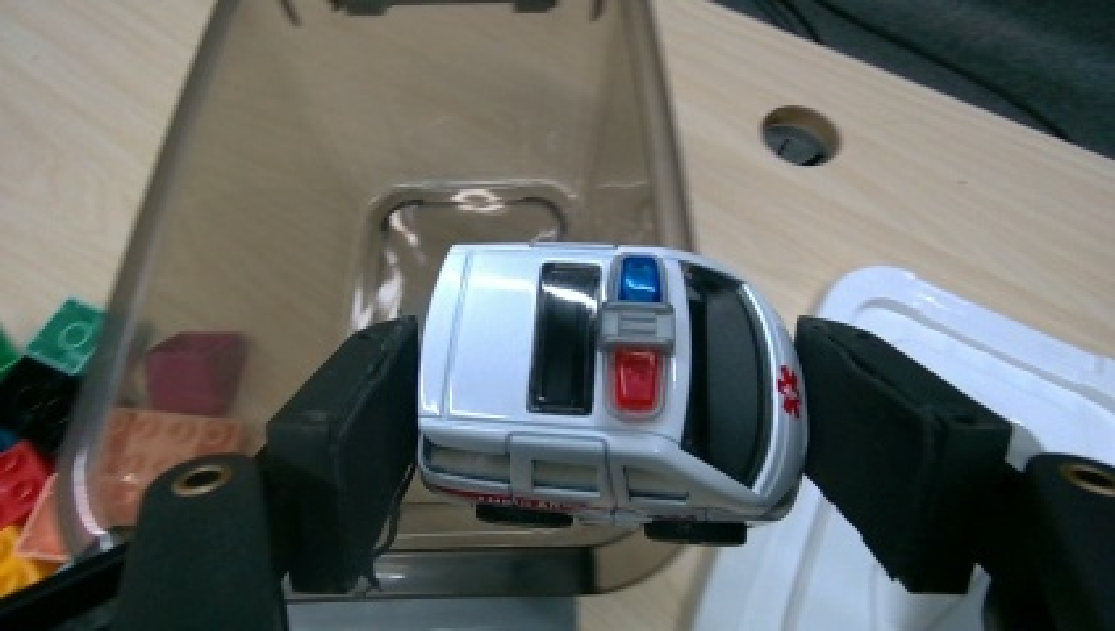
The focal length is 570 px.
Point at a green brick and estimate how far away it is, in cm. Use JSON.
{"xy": [64, 345], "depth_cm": 26.8}
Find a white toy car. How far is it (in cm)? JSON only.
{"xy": [614, 395], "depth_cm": 7.9}
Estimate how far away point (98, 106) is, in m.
0.36
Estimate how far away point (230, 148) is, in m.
0.20
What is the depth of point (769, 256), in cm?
31.7
